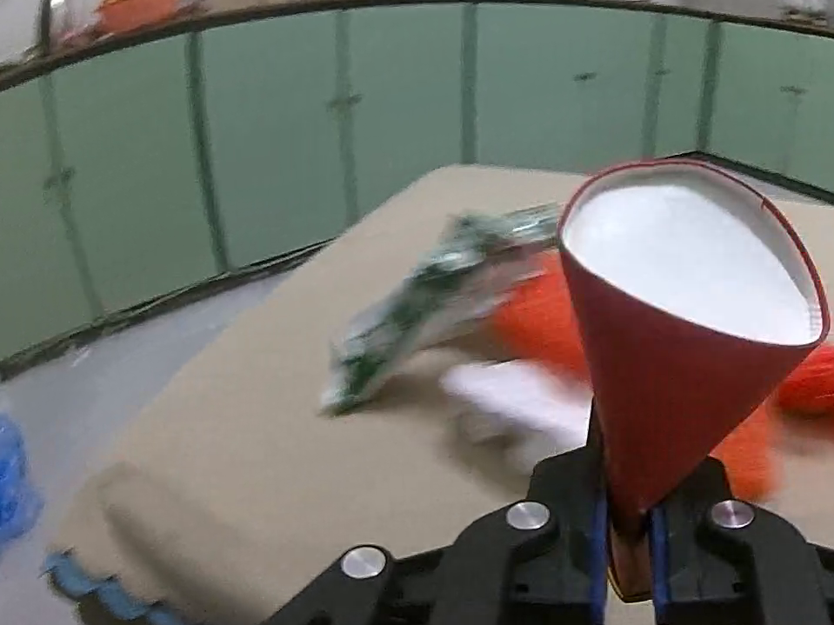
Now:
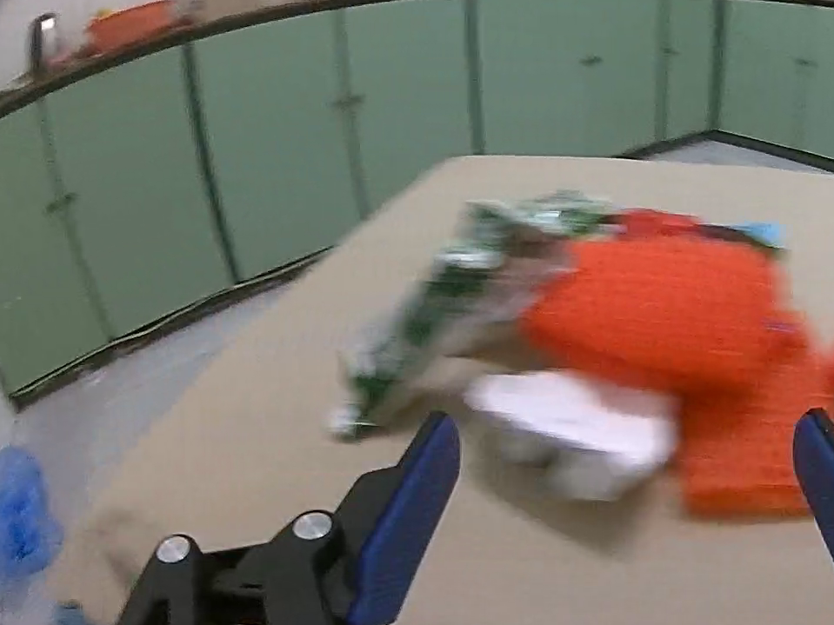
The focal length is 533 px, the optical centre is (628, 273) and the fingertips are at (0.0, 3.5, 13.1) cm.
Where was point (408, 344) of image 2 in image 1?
[393, 334]
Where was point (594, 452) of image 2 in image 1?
[549, 435]
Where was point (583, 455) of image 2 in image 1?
[538, 437]
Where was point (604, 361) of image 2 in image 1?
[564, 356]
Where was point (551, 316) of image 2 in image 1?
[522, 315]
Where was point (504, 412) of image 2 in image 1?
[474, 396]
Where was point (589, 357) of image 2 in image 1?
[551, 352]
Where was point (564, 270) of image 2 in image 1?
[537, 275]
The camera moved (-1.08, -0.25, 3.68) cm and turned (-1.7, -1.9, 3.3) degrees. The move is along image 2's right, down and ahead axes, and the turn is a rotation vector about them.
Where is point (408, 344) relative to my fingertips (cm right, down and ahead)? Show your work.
In image 1: (393, 334)
Lens distortion: too large to triangulate
Depth ≈ 21.4 cm
Right of the camera ≈ -9.5 cm
Down from the camera ≈ 3.1 cm
From the fingertips = (right, down, depth) - fingertips = (-9.5, 3.1, 21.4) - (0.0, 3.5, 13.1) = (-9.5, -0.4, 8.3) cm
Between the fingers? no
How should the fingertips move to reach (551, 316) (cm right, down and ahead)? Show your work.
In image 1: (522, 315)
Lens distortion: too large to triangulate
Depth ≈ 22.9 cm
Right of the camera = (x - centre x) × depth / focal length = (551 - 628) × 22.9 / 533 = -3.3 cm
Down from the camera = (y - centre y) × depth / focal length = (316 - 273) × 22.9 / 533 = 1.8 cm
From the fingertips = (right, down, depth) - fingertips = (-3.3, 1.8, 22.9) - (0.0, 3.5, 13.1) = (-3.3, -1.7, 9.8) cm
Between the fingers? no
